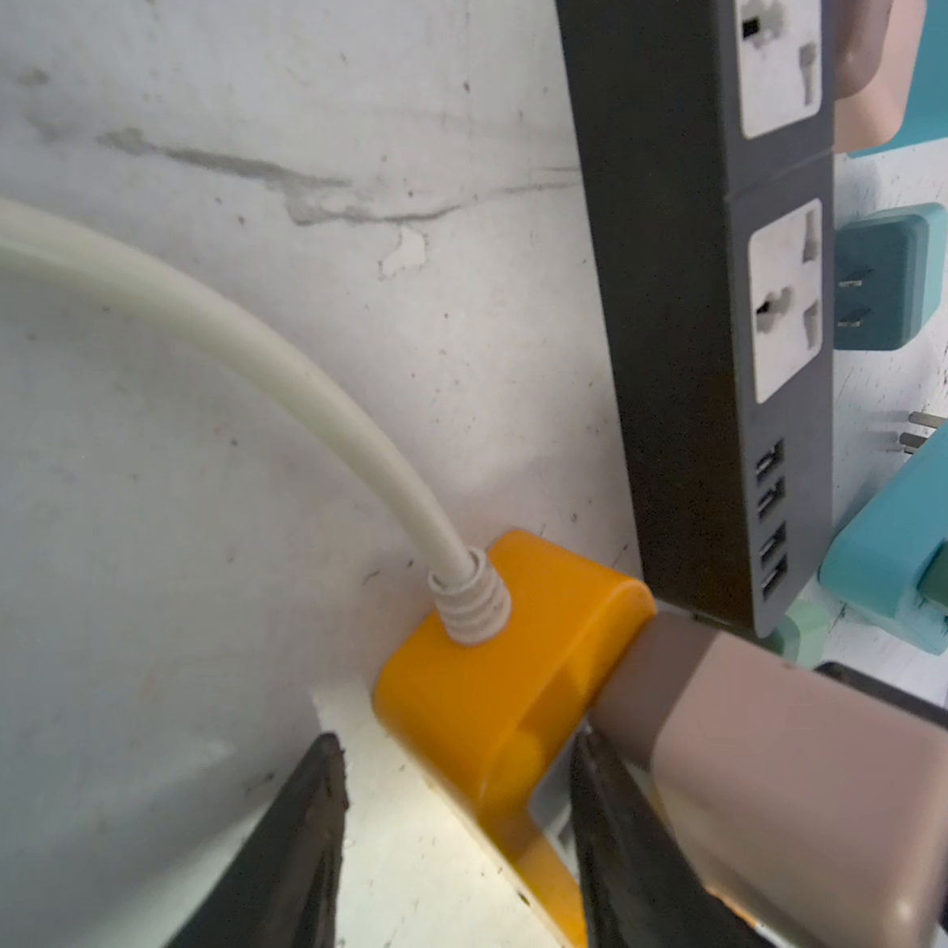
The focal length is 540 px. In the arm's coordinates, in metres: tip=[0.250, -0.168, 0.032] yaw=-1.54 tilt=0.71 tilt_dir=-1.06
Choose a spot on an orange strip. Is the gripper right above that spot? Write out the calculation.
Orange strip: at (483, 678)
Going straight down, the gripper lands at: (460, 772)
Offset right in the picture ≈ 0.003 m
Offset up in the picture ≈ 0.015 m
Picture right, in the arm's axes = (cos(yaw), sin(yaw)) = (cos(-1.54), sin(-1.54)) = (0.031, -1.000)
Picture up, in the arm's axes = (-sin(yaw), cos(yaw)) = (1.000, 0.031)
Move = offset right × picture right + offset up × picture up = 0.003 × (0.031, -1.000) + 0.015 × (1.000, 0.031) = (0.015, -0.003) m
Goal = tip + move = (0.250, -0.168) + (0.015, -0.003) = (0.265, -0.171) m
Length of the move = √(0.015² + (-0.003)²) = 0.015 m
Lined up (within 0.02 m)? 0.015 < 0.02, so yes
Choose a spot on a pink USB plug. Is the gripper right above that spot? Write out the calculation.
Pink USB plug: at (785, 776)
Going straight down, the gripper lands at: (460, 772)
Offset right in the picture ≈ 0.024 m
Offset up in the picture ≈ 0.012 m
Picture right, in the arm's axes = (cos(yaw), sin(yaw)) = (cos(-1.54), sin(-1.54)) = (0.031, -1.000)
Picture up, in the arm's axes = (-sin(yaw), cos(yaw)) = (1.000, 0.031)
Move = offset right × picture right + offset up × picture up = 0.024 × (0.031, -1.000) + 0.012 × (1.000, 0.031) = (0.013, -0.024) m
Goal = tip + move = (0.250, -0.168) + (0.013, -0.024) = (0.263, -0.192) m
Length of the move = √(0.013² + (-0.024)²) = 0.027 m
Lined up (within 0.02 m)? 0.027 ≥ 0.02, so no
